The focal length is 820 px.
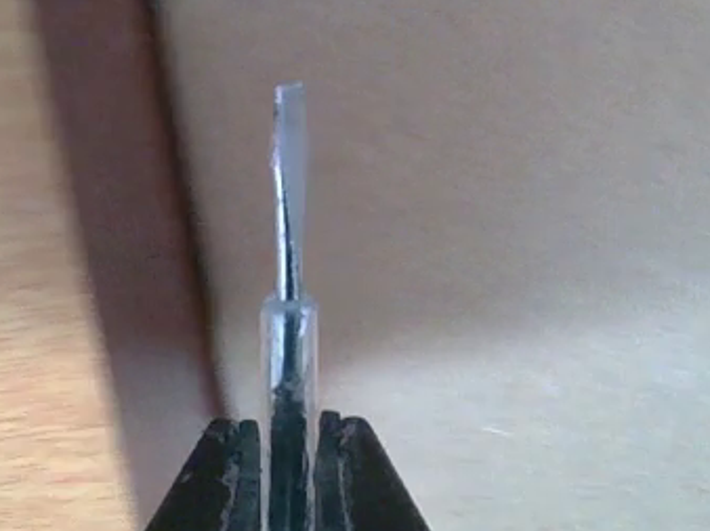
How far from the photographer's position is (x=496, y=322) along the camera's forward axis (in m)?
0.129

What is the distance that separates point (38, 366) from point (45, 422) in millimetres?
11

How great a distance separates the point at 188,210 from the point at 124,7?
1.26 inches

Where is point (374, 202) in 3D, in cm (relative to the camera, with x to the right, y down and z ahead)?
(0.3, -1.0, 12.3)

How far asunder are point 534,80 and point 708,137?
2.6 centimetres

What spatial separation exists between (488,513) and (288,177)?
64 mm

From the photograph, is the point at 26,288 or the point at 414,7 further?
the point at 26,288

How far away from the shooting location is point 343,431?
90 millimetres

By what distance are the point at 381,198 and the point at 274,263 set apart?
0.020 metres

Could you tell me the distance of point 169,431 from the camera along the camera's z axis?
141 mm

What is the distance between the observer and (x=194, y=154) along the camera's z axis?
4.77 inches

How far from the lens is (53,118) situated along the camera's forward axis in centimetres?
12.2

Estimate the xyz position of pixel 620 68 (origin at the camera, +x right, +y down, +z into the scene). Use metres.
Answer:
(0.037, -0.028, 0.117)

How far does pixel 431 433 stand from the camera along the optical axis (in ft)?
0.445

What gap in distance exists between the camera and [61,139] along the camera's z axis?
0.401ft

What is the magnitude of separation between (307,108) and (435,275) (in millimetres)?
32

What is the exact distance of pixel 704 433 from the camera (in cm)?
13.5

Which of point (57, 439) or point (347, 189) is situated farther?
point (57, 439)

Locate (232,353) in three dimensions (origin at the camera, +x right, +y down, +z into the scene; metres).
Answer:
(-0.020, 0.014, 0.133)

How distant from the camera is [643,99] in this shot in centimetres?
11.8

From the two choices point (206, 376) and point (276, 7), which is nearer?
point (276, 7)
